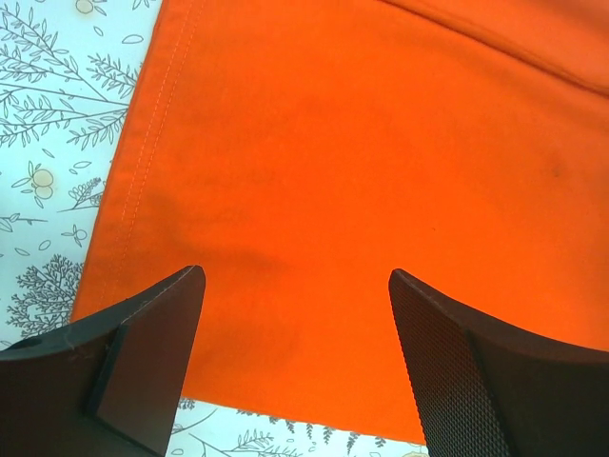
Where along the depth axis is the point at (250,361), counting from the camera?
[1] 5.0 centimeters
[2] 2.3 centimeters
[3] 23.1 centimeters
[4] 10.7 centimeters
[3] 23.1 centimeters
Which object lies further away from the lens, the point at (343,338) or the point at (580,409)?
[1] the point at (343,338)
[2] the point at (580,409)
[1] the point at (343,338)
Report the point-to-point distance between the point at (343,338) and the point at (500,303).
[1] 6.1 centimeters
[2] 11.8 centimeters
[2] 11.8 centimeters
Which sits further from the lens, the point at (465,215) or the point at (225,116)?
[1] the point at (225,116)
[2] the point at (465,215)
[2] the point at (465,215)
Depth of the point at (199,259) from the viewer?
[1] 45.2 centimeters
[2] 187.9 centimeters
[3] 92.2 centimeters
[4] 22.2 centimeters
[4] 22.2 centimeters
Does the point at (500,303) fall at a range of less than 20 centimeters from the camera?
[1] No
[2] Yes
[1] No
